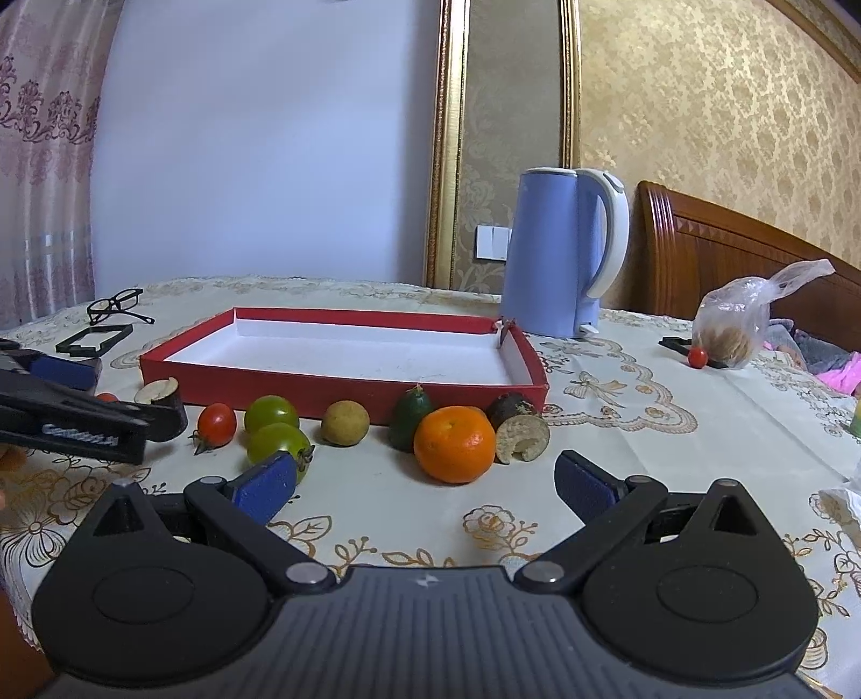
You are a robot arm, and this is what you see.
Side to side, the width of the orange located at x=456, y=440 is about 4.4 cm.
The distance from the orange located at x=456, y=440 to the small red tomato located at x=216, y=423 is 14.4 cm.
